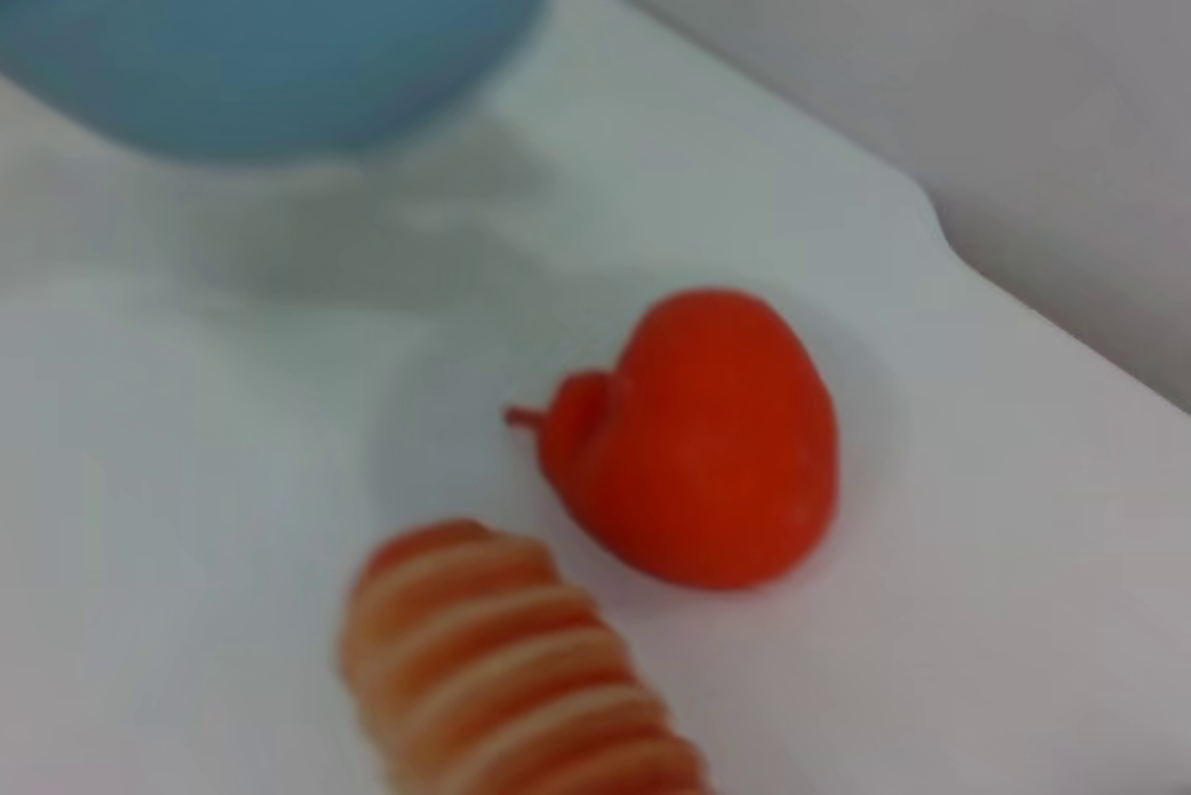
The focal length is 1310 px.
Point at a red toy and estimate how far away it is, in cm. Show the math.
Position in the image: (694, 453)
Edges: (628, 347), (788, 571)
Size in pixels = √((788 - 628)² + (571 - 347)²) = 275 px
Physical size ≈ 7.1 cm
Depth = focal length · physical size / size in pixels = 1310 · 7.1 / 275 = 33.8 cm
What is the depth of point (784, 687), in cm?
32.1
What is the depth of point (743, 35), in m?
0.54
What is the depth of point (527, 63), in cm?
57.5
